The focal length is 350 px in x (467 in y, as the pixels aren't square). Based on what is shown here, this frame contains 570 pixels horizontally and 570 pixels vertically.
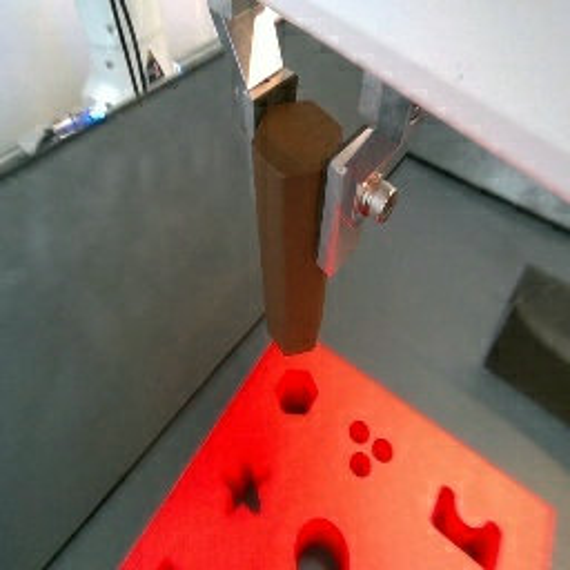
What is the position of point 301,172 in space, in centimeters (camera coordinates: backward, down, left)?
(-11.1, -2.7, -0.7)

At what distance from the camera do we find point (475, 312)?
39.9 centimetres

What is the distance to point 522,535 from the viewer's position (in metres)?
0.235

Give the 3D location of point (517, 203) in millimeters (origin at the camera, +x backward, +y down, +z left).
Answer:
(-484, -88, -336)

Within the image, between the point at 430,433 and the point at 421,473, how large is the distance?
27mm

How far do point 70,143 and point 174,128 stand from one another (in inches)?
3.82

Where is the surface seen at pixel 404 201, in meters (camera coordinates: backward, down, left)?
(-0.510, -0.095, -0.184)

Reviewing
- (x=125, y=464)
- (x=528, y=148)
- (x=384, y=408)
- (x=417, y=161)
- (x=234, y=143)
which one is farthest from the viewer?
(x=417, y=161)

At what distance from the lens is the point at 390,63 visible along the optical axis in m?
0.072

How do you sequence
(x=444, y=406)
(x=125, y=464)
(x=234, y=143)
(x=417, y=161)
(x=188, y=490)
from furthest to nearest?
(x=417, y=161)
(x=234, y=143)
(x=444, y=406)
(x=125, y=464)
(x=188, y=490)

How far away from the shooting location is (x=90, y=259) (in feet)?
1.007

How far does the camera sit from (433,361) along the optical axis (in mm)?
367

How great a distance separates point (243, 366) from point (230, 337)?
27mm

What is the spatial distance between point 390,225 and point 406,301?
0.105 m

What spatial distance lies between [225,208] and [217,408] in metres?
0.160

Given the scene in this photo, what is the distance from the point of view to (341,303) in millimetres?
413

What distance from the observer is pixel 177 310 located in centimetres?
34.6

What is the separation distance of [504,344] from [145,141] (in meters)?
0.379

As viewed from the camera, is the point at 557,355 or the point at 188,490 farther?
the point at 557,355

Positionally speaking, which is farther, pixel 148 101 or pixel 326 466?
pixel 148 101

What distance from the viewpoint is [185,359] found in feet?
1.140

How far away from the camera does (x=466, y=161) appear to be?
518 millimetres

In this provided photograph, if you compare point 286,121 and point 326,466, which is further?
point 326,466
